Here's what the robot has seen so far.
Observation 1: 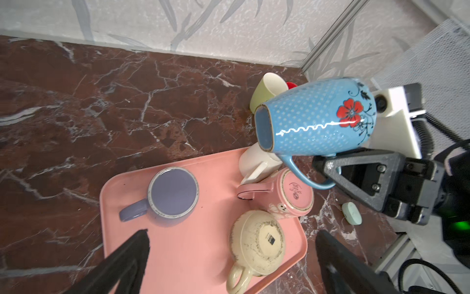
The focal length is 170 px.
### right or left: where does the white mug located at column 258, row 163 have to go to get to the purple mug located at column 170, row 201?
left

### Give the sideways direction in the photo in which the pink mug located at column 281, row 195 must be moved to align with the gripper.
left

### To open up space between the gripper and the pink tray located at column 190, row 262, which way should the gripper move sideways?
right

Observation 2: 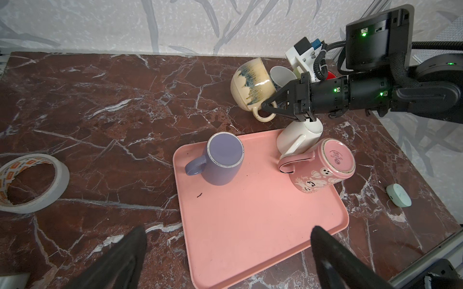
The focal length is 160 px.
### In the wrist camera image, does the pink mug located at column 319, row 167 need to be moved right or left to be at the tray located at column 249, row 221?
left

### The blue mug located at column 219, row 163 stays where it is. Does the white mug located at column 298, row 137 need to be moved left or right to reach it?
left

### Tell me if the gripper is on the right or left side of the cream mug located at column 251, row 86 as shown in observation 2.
left

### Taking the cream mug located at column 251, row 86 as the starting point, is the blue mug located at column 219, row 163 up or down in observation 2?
down

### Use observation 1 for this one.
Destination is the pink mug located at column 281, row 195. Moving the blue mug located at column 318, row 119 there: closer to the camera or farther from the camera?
farther

